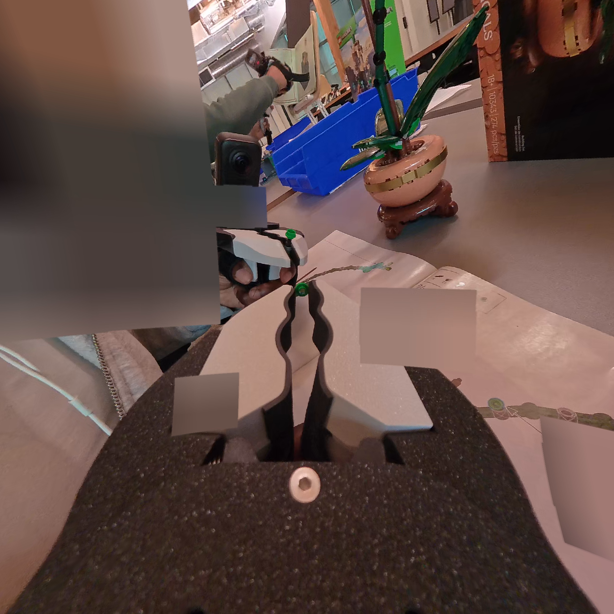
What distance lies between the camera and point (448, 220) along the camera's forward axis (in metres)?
0.263

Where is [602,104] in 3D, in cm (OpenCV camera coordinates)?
(23.0, -15.7, 20.0)

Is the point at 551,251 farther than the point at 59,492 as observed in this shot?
Yes

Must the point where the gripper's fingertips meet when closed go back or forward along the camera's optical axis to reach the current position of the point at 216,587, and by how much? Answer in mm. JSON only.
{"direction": "back", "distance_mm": 105}

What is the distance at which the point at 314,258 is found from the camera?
0.352m

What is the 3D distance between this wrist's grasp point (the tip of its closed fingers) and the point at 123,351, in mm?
174

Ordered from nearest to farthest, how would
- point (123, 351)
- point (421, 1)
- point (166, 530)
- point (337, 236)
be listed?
point (166, 530), point (123, 351), point (337, 236), point (421, 1)

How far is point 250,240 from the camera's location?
19.8 cm

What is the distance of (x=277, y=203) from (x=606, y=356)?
72.4 centimetres

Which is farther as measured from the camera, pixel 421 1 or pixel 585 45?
pixel 421 1

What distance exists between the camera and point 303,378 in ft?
0.668

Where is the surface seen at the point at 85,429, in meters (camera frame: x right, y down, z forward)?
(-0.147, 0.081, 0.171)

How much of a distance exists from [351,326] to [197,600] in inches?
2.97

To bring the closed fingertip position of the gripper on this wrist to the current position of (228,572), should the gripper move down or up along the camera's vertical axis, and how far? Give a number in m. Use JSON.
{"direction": "down", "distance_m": 0.051}

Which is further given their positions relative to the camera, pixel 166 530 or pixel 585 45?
pixel 585 45

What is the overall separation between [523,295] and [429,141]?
0.557 feet

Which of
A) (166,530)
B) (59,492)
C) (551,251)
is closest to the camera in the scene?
(166,530)

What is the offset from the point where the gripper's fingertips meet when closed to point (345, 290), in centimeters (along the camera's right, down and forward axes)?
(4.0, -0.6, 11.9)

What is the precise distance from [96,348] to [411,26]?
20.504ft

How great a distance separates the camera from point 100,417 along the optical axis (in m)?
0.181

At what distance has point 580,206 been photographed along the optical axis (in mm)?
194

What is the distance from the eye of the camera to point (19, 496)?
13.5cm

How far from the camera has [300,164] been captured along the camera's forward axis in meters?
0.670

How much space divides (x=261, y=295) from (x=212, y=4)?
6404 millimetres

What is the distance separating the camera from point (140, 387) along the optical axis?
206 mm

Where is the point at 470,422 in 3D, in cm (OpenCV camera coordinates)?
(4.1, 2.9, 6.4)
